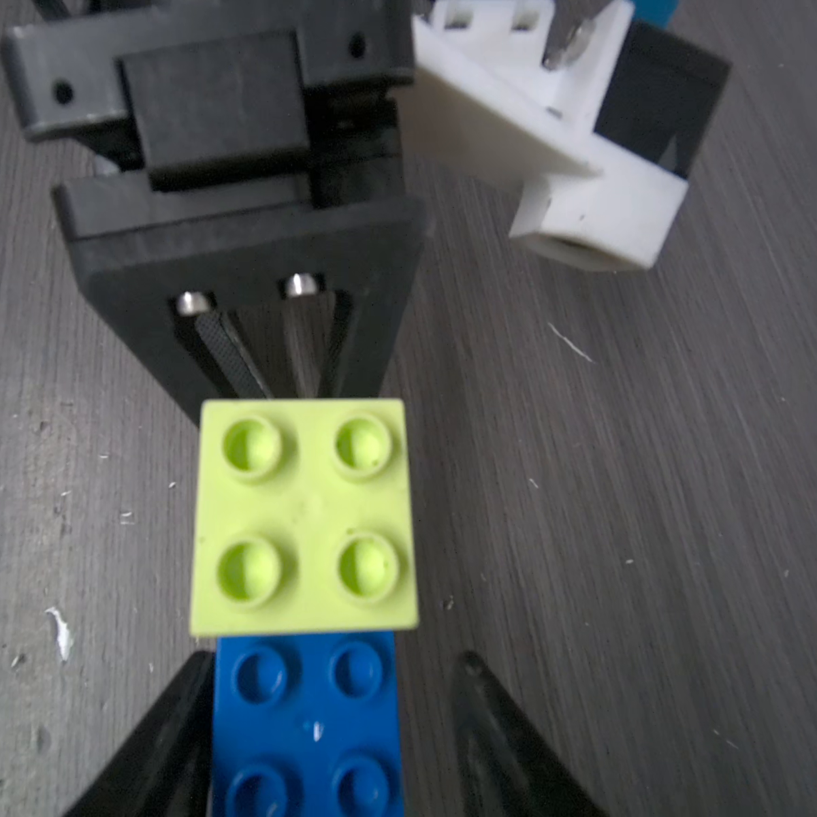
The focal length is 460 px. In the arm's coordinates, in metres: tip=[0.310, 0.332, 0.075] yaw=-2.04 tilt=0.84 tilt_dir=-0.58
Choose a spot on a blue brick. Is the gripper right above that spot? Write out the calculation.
Blue brick: pixel (307, 729)
Where the gripper would land: (348, 673)
Gap right in the image ~ -0.009 m
Gap up in the image ~ -0.006 m
Image right, in the arm's axes = (cos(yaw), sin(yaw)) = (cos(-2.04), sin(-2.04)) = (-0.452, -0.892)
Image up, in the arm's axes = (-sin(yaw), cos(yaw)) = (0.892, -0.452)
Move = gap right * image right + gap up * image up = -0.009 * (-0.452, -0.892) + (-0.006) * (0.892, -0.452) = (-0.001, 0.011) m
Goal = tip + move = (0.310, 0.332) + (-0.001, 0.011) = (0.309, 0.343) m
Length of the move = sqrt((-0.001)**2 + 0.011**2) = 0.011 m
Lined up (within 0.02 m)? 0.011 < 0.02, so yes
